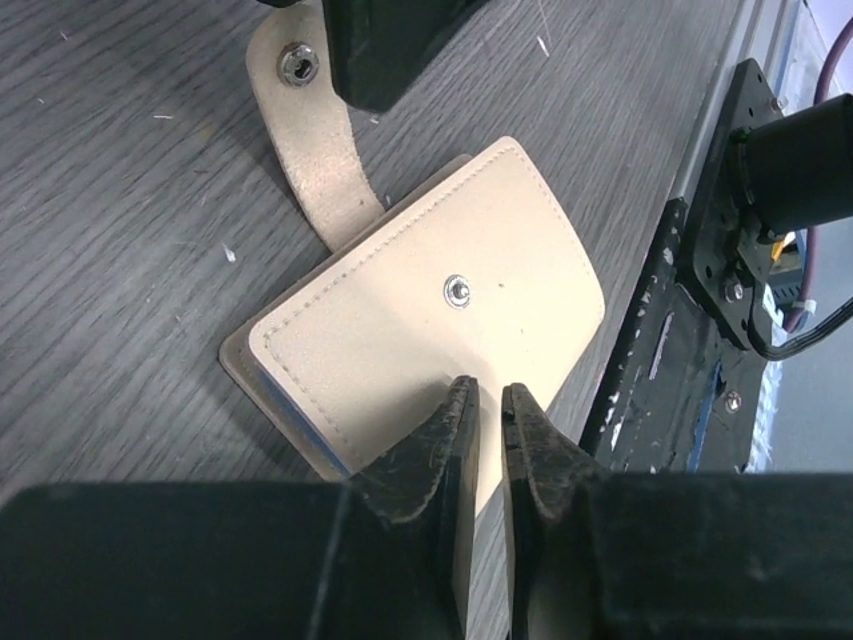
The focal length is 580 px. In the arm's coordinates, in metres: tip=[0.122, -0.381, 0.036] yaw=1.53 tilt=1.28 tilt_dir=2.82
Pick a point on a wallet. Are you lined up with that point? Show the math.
Wallet: pixel (460, 294)
Going straight down, the gripper lands at: (435, 402)
Gap right in the image ≈ -0.008 m, ignoring height (the point only appears right of the landing spot because of the viewpoint)
Gap up in the image ≈ 0.026 m
Image right, in the arm's axes = (cos(yaw), sin(yaw)) = (cos(1.53), sin(1.53)) = (0.041, 0.999)
Image up, in the arm's axes = (-sin(yaw), cos(yaw)) = (-0.999, 0.041)
Move = gap right * image right + gap up * image up = -0.008 * (0.041, 0.999) + 0.026 * (-0.999, 0.041) = (-0.026, -0.007) m
Target = tip + move = (0.122, -0.381) + (-0.026, -0.007) = (0.096, -0.388) m
Distance to move = sqrt((-0.026)^2 + (-0.007)^2) = 0.027 m
Lined up (within 0.02 m)? 0.027 >= 0.02, so no
